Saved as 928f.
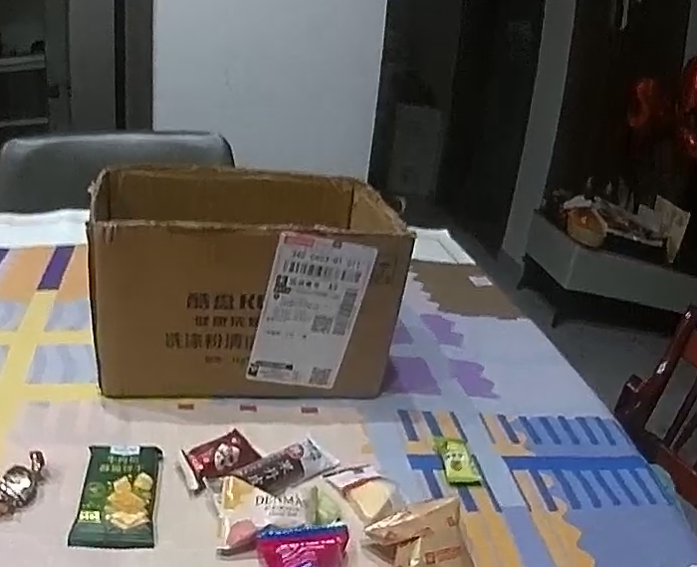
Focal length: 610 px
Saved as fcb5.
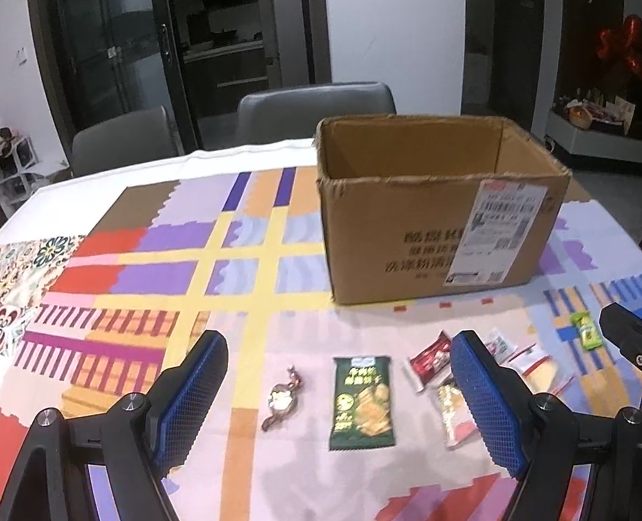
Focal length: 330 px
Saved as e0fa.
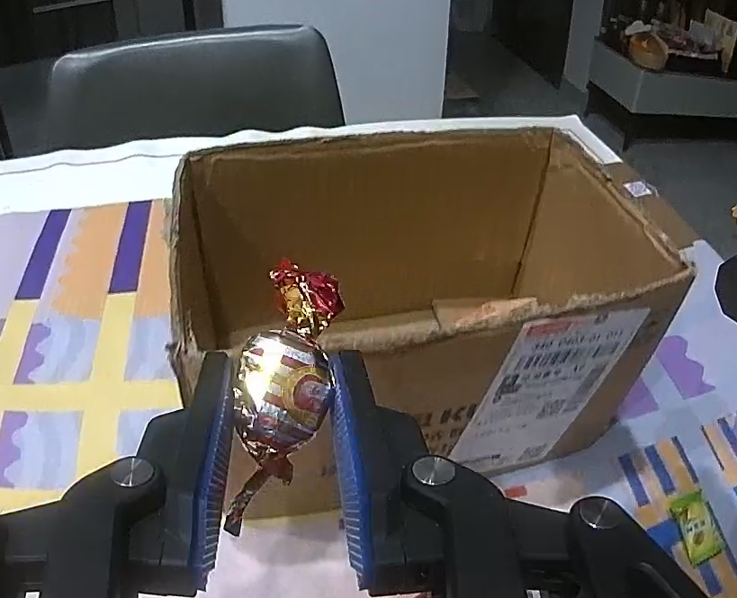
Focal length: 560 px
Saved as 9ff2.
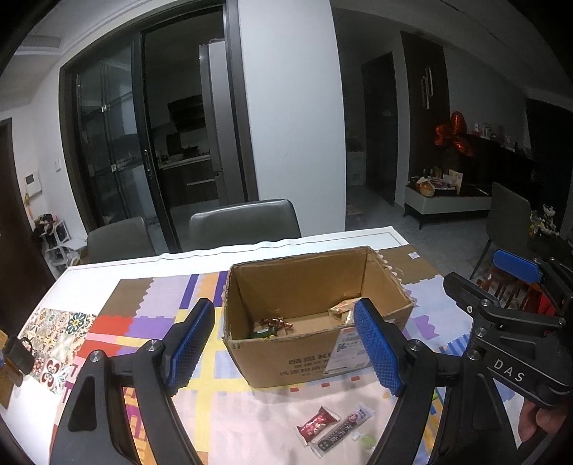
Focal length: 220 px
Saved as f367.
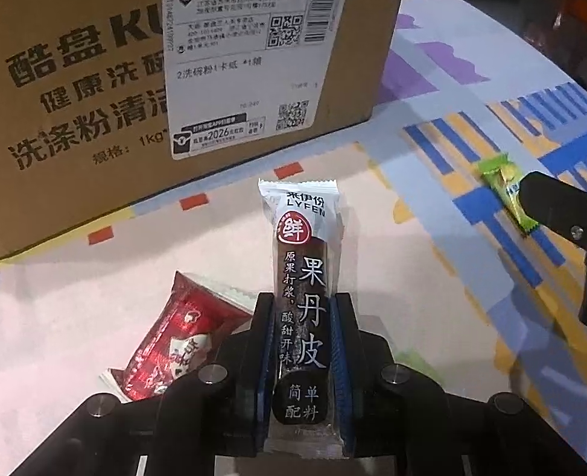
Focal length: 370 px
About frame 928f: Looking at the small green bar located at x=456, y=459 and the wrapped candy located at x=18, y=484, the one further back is the small green bar.
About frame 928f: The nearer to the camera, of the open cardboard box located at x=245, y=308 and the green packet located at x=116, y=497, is the green packet.
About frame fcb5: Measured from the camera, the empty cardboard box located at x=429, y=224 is 27.6 centimetres away.
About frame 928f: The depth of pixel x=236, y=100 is 157.8 centimetres.
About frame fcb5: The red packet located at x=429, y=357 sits 27.7 centimetres from the camera.
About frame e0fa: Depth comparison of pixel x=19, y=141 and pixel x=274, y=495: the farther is pixel x=19, y=141.
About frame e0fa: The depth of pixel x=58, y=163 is 56.8 centimetres.
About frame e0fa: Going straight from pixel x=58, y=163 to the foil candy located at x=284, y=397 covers 60.0 centimetres.
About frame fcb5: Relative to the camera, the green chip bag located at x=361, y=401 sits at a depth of 26.1 centimetres.
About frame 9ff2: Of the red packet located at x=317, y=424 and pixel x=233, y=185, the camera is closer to the red packet located at x=317, y=424.
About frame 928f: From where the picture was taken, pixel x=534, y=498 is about 45.1 centimetres away.
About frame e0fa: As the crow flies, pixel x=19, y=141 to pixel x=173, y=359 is 242.5 centimetres.
